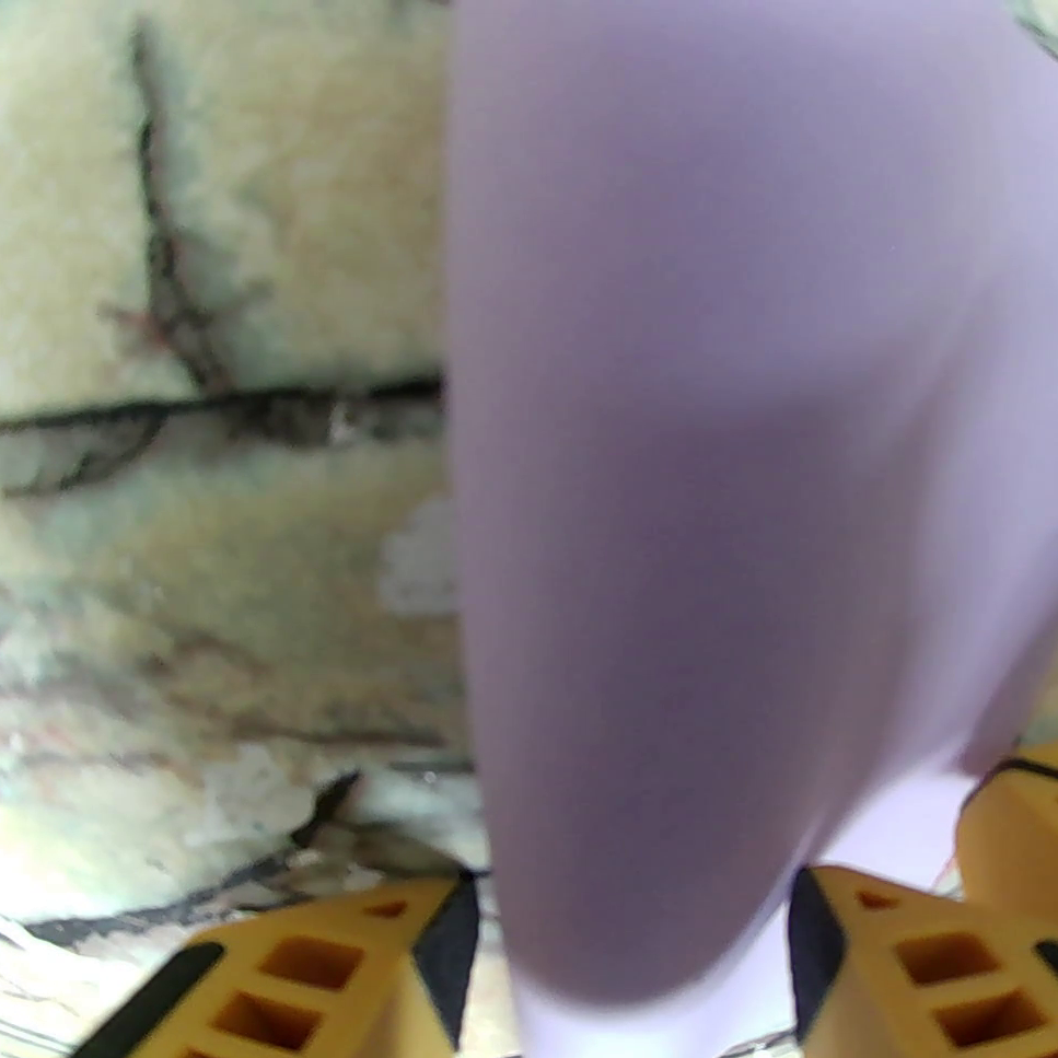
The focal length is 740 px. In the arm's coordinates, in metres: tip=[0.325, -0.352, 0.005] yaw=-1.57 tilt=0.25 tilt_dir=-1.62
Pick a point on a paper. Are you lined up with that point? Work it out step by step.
Paper: at (809, 286)
Where the gripper would land: (590, 875)
Offset right in the image ~ 0.017 m
Offset up in the image ~ 0.076 m
Image right, in the arm's axes = (cos(yaw), sin(yaw)) = (cos(-1.57), sin(-1.57)) = (0.001, -1.000)
Image up, in the arm's axes = (-sin(yaw), cos(yaw)) = (1.000, 0.001)
Move = offset right * image right + offset up * image up = 0.017 * (0.001, -1.000) + 0.076 * (1.000, 0.001) = (0.076, -0.017) m
Target = tip + move = (0.325, -0.352) + (0.076, -0.017) = (0.401, -0.369) m
Distance to move = sqrt(0.076**2 + (-0.017)**2) = 0.078 m
Lined up (within 0.02 m)? 0.078 >= 0.02, so no
